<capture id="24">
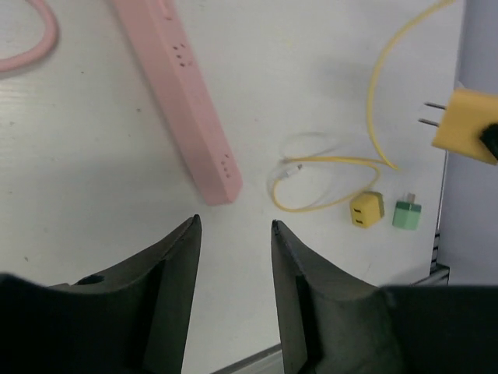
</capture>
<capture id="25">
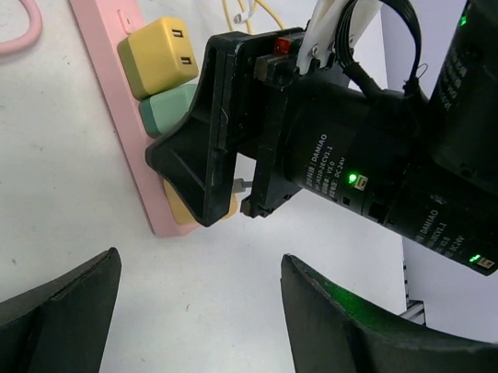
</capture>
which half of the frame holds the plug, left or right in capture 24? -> right
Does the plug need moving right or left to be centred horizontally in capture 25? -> right
